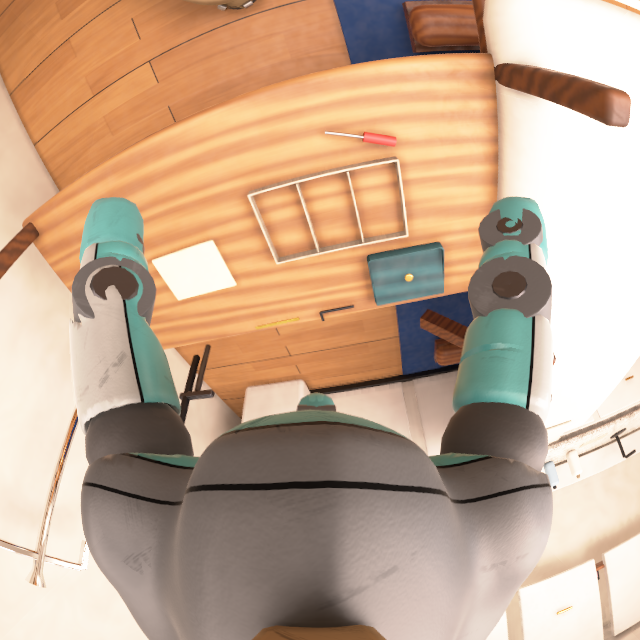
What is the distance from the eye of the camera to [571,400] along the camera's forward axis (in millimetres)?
1167

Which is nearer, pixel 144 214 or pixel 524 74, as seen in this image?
pixel 524 74

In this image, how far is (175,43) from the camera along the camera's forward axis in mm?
866

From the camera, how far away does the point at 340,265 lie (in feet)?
2.424

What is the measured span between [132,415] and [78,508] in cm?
176.7

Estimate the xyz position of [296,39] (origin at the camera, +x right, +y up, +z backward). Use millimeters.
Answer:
(-92, 1100, -913)

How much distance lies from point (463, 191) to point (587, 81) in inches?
15.05

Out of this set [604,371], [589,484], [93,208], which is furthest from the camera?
[589,484]

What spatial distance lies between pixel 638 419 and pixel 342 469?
334.8cm

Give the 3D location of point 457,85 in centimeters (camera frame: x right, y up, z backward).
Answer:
(24.9, 42.5, -43.3)

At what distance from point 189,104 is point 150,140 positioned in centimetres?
85.1

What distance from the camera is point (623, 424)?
1.678 meters

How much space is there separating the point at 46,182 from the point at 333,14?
5.341 ft

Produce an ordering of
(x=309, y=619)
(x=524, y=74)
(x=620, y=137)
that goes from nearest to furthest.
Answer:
(x=309, y=619) → (x=524, y=74) → (x=620, y=137)

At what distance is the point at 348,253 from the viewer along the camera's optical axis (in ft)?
2.344

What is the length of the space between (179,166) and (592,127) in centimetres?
81.5

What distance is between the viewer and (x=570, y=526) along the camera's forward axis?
1.876 meters

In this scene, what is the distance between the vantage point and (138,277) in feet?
0.242

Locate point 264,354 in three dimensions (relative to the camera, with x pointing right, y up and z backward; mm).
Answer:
(-408, -253, -2317)

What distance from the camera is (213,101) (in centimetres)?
108.5

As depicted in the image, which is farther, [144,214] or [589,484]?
[589,484]

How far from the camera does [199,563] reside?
1.00 inches

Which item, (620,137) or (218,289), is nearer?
(620,137)
